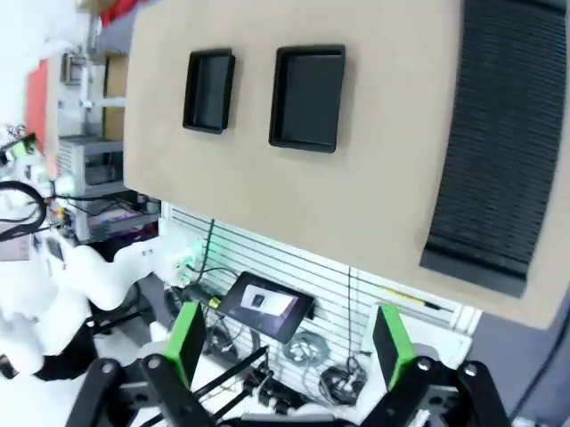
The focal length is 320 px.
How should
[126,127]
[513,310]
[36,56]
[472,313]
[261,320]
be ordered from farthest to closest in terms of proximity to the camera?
[36,56]
[126,127]
[261,320]
[472,313]
[513,310]

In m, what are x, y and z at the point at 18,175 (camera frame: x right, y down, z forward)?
(-2.132, -0.372, 1.887)

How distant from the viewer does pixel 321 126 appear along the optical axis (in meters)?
0.558

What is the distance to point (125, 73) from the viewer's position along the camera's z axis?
177.0 centimetres

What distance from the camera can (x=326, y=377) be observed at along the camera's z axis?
2.755ft

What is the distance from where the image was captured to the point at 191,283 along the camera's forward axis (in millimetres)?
1028

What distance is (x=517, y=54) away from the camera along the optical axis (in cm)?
32.8

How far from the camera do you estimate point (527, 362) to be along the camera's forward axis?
1143 millimetres

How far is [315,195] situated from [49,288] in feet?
10.861

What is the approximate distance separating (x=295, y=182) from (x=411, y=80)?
29.2 centimetres

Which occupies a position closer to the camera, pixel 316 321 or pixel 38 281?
pixel 316 321

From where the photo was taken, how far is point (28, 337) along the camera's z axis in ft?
2.057

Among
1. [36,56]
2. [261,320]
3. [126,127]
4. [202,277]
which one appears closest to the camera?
[261,320]

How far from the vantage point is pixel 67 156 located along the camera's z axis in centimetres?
163.7

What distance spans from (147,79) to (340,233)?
71.0 cm

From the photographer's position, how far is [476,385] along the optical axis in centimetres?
7.8

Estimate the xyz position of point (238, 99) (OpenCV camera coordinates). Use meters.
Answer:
(-0.101, -0.266, 0.649)

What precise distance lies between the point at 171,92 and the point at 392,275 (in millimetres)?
698

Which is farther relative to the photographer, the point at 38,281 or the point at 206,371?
the point at 38,281

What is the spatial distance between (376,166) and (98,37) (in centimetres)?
331.9

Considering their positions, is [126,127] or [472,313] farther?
[126,127]

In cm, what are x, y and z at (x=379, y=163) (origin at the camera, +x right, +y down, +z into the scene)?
(16.0, -9.9, 51.5)

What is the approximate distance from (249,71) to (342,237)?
0.391 m
